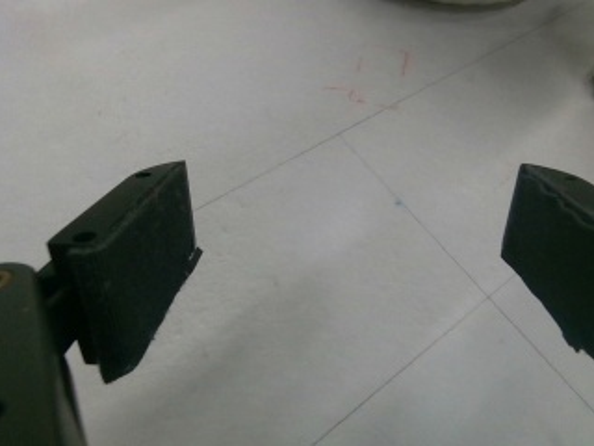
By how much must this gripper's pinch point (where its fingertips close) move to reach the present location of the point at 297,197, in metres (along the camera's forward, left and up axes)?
(0.060, 0.011, 0.006)

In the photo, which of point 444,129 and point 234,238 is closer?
point 234,238

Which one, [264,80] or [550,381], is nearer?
[550,381]

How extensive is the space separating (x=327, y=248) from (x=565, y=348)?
94 mm

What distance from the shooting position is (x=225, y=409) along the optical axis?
0.129 metres

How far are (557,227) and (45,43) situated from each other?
0.783 ft

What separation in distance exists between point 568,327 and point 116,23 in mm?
241

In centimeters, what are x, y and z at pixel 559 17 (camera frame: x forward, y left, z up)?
(22.4, -15.4, 12.0)

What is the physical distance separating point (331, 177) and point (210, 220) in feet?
0.175

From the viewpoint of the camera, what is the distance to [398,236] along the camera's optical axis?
0.523 feet

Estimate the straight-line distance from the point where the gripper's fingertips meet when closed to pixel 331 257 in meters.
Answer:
0.051

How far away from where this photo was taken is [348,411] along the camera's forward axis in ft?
0.423

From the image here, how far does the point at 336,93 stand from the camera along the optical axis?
0.197 m

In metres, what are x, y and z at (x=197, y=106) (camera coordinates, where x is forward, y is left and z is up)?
(0.191, 0.046, 0.054)

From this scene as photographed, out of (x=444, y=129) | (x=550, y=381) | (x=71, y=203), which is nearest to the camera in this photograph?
(x=550, y=381)

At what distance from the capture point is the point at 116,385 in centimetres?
13.3

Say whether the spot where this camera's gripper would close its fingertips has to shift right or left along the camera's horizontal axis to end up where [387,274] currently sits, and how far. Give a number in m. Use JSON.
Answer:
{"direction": "right", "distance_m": 0.023}

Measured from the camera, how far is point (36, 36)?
21.0cm

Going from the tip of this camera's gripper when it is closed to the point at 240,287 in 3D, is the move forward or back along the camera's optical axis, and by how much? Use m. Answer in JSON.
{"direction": "forward", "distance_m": 0.042}

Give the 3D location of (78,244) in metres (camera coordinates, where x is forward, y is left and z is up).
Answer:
(0.070, 0.037, -0.004)

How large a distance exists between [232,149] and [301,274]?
0.215ft

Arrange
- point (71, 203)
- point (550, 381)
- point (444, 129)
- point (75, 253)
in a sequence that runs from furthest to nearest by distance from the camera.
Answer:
1. point (444, 129)
2. point (71, 203)
3. point (550, 381)
4. point (75, 253)

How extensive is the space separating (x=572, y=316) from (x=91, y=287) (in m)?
0.089

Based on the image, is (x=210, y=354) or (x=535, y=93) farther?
(x=535, y=93)

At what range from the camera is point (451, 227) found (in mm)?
162

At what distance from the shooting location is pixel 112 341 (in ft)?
0.241

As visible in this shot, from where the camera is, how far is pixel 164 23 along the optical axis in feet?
0.718
